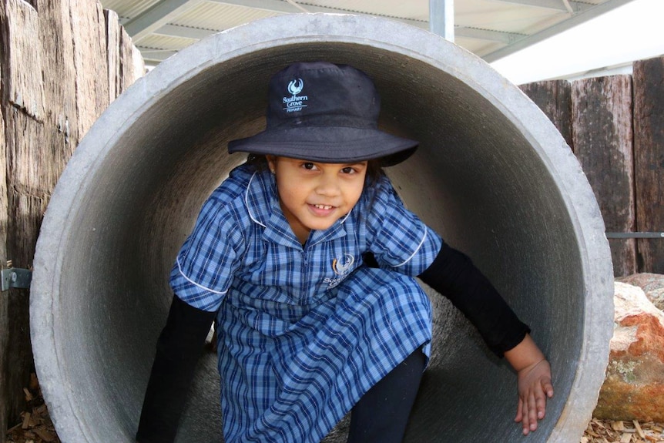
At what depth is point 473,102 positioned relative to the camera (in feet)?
7.89

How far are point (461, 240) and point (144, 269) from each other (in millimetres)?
1485

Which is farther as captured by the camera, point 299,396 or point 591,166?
point 591,166

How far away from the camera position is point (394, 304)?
230 cm

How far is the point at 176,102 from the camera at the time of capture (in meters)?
2.39

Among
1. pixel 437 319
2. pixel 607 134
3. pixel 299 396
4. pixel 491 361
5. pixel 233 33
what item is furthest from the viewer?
pixel 607 134

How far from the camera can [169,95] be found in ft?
7.32

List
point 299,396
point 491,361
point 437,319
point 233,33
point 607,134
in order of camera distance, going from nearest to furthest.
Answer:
point 233,33, point 299,396, point 491,361, point 437,319, point 607,134

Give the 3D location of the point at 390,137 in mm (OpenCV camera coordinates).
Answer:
(174, -251, 2252)

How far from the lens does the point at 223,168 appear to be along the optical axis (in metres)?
4.26

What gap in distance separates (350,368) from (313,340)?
0.63 feet

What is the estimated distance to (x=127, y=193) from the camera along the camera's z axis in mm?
2645

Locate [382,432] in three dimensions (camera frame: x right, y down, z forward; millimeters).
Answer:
(146, 609, 2178)

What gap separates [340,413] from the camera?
2287 millimetres

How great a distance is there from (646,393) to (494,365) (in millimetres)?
751

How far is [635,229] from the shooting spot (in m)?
4.67

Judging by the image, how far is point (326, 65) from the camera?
7.30 ft

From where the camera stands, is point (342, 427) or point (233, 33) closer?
point (233, 33)

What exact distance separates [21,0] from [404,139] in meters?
1.36

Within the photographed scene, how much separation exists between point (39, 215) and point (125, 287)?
49 cm

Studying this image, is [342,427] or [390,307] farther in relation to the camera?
[342,427]

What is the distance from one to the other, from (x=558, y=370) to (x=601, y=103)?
2.87 meters

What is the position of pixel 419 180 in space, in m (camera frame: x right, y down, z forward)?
(0.46, -0.22, 3.97)
